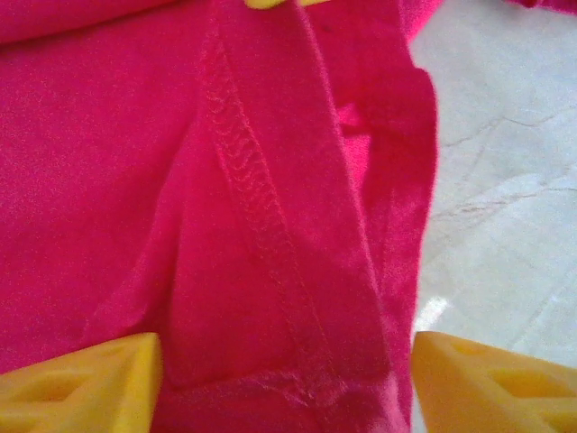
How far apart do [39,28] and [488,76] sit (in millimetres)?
184

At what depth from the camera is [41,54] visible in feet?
0.40

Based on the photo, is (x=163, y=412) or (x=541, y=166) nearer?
(x=163, y=412)

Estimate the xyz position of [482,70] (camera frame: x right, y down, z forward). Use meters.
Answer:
(0.092, -0.068, 0.162)

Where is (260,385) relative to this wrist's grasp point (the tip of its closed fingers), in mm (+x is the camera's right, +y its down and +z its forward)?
(-8, 18, 20)

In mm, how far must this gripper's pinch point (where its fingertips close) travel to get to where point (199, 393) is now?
38

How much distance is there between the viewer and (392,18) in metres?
0.13

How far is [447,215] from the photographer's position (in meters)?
0.15

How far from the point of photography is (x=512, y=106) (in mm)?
162

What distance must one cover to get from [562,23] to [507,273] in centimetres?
13.2

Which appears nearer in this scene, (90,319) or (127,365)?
(127,365)

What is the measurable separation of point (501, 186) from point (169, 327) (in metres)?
0.15

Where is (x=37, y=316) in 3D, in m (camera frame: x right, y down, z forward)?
(-0.076, 0.030, 0.108)

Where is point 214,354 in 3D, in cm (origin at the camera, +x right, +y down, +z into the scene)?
(-2.2, 4.3, 11.1)

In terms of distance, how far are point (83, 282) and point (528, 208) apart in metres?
0.18

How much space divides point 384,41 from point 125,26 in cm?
9.7

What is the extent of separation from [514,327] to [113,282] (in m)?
0.15

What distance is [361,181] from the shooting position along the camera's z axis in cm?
13.3

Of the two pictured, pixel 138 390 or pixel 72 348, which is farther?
pixel 72 348

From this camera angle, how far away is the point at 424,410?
0.286 ft

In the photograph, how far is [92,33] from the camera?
0.419 ft

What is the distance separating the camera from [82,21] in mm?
125

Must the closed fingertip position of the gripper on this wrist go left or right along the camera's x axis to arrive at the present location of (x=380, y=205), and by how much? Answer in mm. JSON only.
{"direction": "right", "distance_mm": 36}

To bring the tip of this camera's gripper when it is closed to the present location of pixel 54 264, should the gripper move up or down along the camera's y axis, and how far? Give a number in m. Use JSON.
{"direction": "up", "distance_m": 0.020}

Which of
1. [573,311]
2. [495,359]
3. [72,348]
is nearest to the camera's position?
[495,359]

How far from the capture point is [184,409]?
0.355 ft

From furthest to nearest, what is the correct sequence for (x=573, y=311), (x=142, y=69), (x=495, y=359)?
1. (x=573, y=311)
2. (x=142, y=69)
3. (x=495, y=359)
